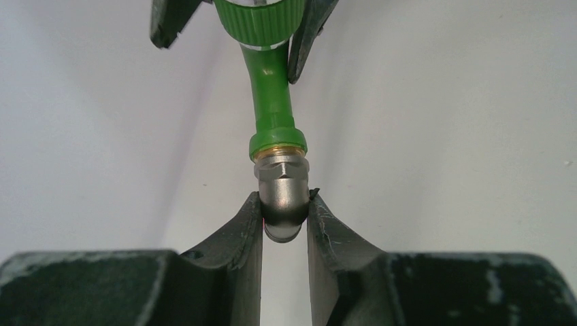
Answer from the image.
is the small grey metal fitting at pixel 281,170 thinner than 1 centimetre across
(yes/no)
No
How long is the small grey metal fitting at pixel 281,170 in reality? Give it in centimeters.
About 4.0 centimetres, I think.
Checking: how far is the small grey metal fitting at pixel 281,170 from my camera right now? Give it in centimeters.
Somewhere near 13.0 centimetres.
